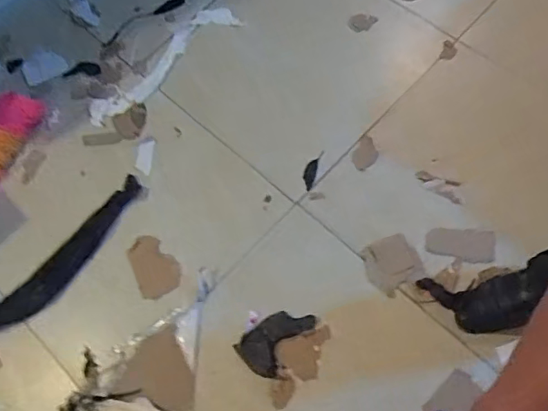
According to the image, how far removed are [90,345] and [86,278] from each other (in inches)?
5.78

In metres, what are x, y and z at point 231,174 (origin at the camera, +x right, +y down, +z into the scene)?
(-0.101, -0.074, 1.279)

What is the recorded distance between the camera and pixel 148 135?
135.4cm

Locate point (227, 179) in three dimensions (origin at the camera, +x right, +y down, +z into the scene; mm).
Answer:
(-109, -61, 1276)

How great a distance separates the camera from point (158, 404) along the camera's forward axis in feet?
3.61

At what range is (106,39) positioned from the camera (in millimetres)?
1487

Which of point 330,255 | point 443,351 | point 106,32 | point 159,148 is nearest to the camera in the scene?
point 443,351

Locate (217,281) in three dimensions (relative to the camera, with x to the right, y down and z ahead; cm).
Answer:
(-12.2, 16.5, 116.6)

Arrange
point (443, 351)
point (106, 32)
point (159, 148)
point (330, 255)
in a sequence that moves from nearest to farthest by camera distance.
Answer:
point (443, 351) → point (330, 255) → point (159, 148) → point (106, 32)

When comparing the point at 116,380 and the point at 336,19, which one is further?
the point at 336,19

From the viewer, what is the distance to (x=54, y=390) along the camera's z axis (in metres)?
1.17

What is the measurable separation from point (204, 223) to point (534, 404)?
0.95 metres

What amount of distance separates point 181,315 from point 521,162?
2.727ft

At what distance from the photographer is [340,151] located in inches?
49.99

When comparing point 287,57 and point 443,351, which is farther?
point 287,57

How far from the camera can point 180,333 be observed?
114.1 centimetres

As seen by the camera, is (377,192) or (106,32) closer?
(377,192)

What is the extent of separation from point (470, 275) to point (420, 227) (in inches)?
5.96

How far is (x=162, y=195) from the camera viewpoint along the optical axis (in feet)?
4.25

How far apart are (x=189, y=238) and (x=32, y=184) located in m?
0.43

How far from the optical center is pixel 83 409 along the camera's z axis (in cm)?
112.8

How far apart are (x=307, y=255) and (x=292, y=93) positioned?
1.414 feet

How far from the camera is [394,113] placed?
1282mm
